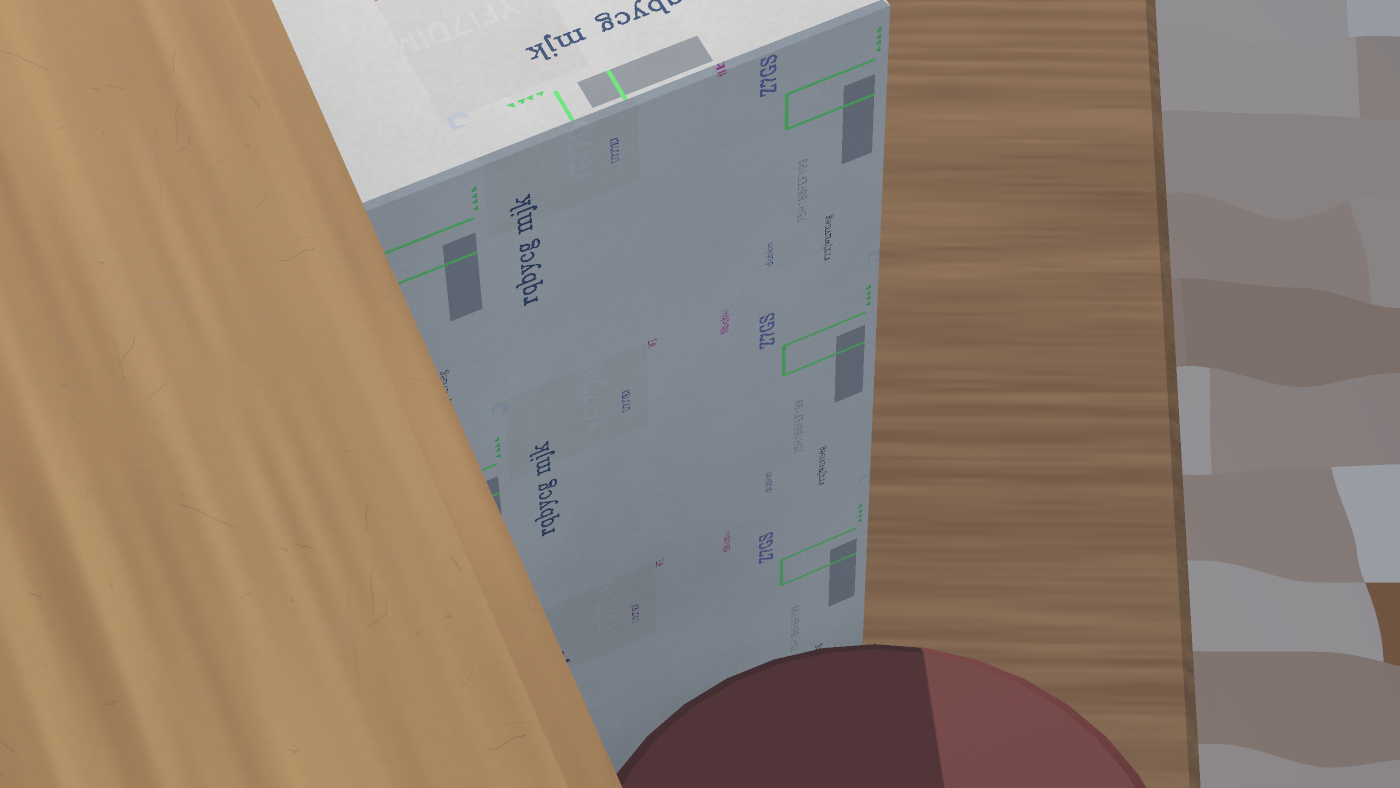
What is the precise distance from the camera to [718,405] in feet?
1.91

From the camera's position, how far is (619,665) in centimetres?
62.6

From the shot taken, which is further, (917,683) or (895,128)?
(895,128)

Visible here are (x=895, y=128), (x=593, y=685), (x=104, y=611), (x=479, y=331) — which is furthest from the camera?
(x=895, y=128)

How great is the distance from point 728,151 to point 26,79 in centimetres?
17.3

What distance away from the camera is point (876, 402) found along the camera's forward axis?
70.6 cm

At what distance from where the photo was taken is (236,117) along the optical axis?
371 millimetres

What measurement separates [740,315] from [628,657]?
3.12 inches

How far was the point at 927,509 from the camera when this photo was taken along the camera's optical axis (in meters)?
0.69

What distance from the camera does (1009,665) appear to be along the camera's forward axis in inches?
26.67

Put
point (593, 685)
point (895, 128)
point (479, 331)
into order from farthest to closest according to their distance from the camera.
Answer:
point (895, 128) > point (593, 685) > point (479, 331)

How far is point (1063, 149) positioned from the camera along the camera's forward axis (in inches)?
28.97

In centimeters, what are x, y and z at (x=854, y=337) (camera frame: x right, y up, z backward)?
(2.2, 0.8, -58.4)

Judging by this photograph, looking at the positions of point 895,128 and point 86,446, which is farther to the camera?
point 895,128

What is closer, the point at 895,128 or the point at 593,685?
the point at 593,685

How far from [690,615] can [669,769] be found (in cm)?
7.5

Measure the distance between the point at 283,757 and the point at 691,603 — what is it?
288mm

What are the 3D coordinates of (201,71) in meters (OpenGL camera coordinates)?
(-0.045, 0.029, -0.374)

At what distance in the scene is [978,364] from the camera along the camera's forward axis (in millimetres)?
710

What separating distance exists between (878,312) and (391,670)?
0.38 metres

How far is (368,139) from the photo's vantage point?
20.22 inches

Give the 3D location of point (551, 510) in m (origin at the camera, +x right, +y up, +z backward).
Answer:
(-0.021, -0.016, -0.582)

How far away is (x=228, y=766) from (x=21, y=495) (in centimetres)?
3.2
